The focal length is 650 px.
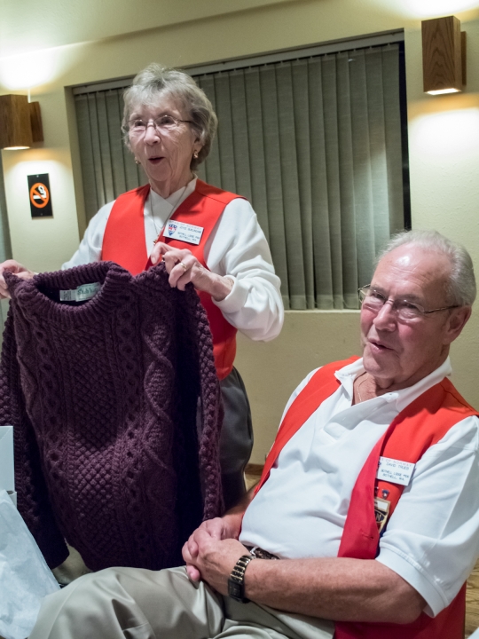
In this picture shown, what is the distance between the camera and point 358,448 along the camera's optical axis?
4.62 feet

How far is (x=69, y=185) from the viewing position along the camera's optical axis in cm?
405

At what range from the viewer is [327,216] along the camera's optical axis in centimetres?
357

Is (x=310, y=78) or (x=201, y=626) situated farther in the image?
(x=310, y=78)

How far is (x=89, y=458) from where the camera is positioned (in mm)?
1524

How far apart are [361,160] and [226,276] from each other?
2.07 meters

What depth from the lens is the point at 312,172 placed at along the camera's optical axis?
3572 mm

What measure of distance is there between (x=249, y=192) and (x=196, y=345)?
239 cm

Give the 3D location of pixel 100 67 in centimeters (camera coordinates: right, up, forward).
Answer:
(-82, 149, 382)

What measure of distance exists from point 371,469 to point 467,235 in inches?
83.6

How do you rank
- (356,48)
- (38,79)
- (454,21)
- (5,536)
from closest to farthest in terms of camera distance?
(5,536) < (454,21) < (356,48) < (38,79)

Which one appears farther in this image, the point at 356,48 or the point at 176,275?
the point at 356,48

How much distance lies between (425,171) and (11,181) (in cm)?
261

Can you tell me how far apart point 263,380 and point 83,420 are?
7.60ft

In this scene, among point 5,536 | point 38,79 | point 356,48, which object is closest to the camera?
point 5,536

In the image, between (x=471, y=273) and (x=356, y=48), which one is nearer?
(x=471, y=273)

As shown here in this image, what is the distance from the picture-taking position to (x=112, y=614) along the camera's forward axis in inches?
48.8

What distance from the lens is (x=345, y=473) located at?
1391 millimetres

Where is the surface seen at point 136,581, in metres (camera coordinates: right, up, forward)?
(-0.21, -0.55, 1.34)

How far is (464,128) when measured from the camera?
9.96 feet

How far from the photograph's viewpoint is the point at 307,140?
3551mm

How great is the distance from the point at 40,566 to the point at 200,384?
1.68 ft

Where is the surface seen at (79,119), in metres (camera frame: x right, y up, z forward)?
(-1.01, 1.26, 4.06)
